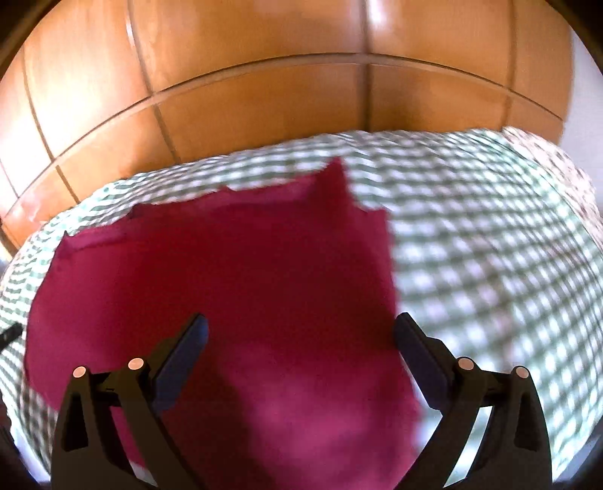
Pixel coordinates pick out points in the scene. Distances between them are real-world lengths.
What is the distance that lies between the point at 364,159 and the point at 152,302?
0.981ft

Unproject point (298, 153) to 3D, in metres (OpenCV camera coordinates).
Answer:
(-0.004, -0.146, 0.317)

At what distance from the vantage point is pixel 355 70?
0.318m

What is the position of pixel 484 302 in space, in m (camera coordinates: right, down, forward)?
(0.156, 0.040, 0.152)

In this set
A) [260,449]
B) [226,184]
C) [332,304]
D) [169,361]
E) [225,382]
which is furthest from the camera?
[226,184]

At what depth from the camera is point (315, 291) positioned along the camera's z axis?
15.0 cm

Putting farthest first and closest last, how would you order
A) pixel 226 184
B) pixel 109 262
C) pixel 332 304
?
pixel 226 184 > pixel 109 262 > pixel 332 304

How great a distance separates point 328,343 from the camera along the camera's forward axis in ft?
0.420

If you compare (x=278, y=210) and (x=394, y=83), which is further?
(x=394, y=83)

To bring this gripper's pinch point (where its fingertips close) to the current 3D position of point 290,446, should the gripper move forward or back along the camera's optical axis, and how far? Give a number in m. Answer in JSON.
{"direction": "back", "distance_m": 0.035}

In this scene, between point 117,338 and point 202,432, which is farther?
point 117,338

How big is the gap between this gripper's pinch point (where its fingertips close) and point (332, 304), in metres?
0.024

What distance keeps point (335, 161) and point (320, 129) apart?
0.827 feet

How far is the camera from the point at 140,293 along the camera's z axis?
0.159m

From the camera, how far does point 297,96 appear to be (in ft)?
1.174

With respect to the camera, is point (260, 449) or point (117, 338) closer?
point (260, 449)

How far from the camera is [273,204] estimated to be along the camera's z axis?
208mm

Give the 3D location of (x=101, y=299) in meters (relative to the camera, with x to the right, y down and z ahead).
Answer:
(-0.188, 0.041, 0.158)

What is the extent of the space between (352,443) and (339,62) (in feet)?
1.611

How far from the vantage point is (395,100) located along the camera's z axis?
14.27 inches

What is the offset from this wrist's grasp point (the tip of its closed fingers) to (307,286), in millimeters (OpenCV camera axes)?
(3, -16, 24)

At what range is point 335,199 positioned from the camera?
196mm

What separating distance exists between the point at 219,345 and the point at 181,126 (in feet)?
1.428

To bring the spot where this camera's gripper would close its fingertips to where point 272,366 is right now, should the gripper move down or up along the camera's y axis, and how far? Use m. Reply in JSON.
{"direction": "down", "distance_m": 0.027}

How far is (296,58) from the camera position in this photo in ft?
0.979

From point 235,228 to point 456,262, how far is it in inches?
7.93

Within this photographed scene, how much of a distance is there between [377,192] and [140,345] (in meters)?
0.271
